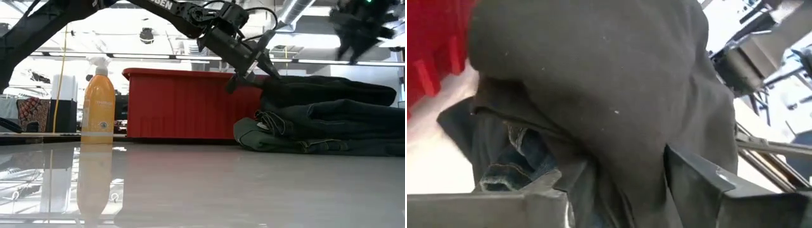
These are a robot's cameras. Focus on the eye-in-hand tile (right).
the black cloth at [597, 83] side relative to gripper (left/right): left
